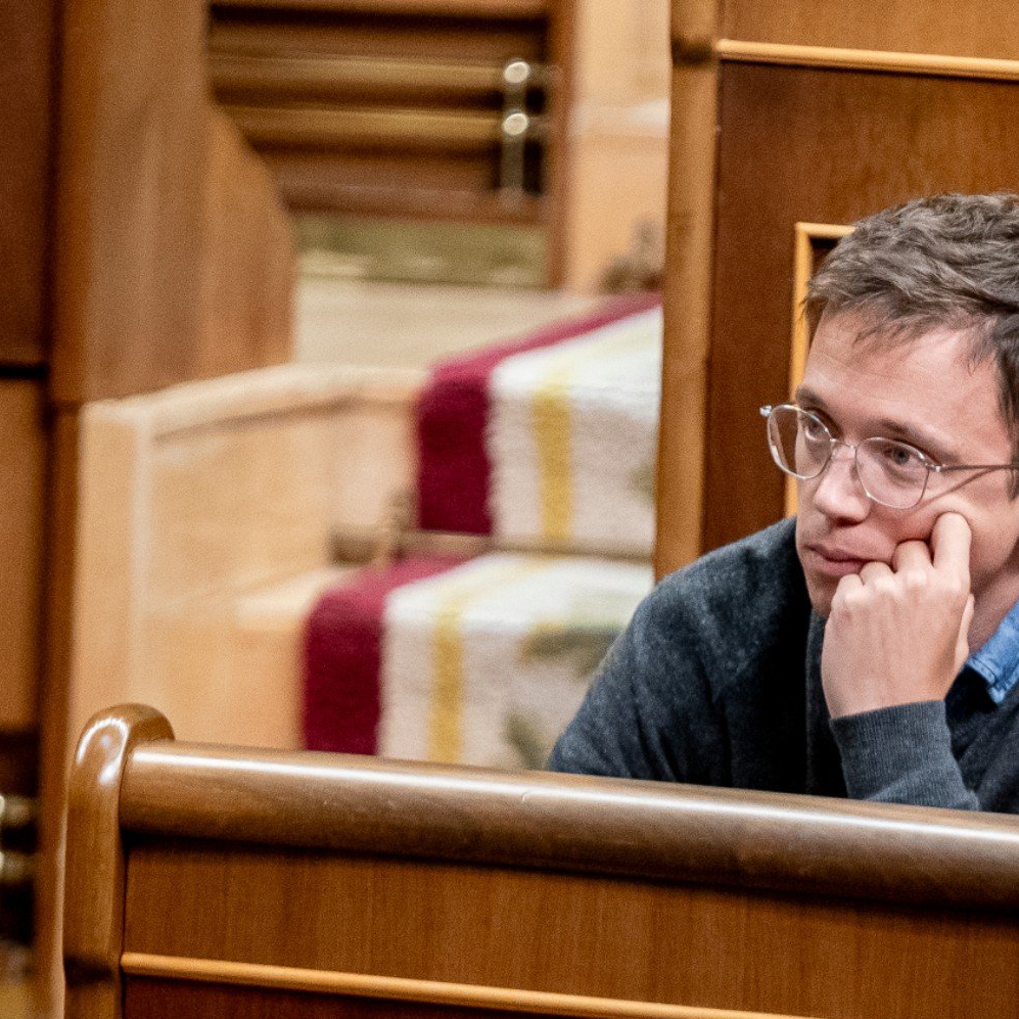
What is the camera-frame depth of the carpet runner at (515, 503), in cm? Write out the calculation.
Opposite edges: (631, 295), (400, 756)
Real size parallel to the image plane ~ 39.1 cm
Apparent size = sqrt((631 - 400)**2 + (756 - 295)**2) = 516 px
Focal length ~ 9820 px
Depth = focal length * real size / apparent size = 9820 * 39.1 / 516 = 744.1 cm
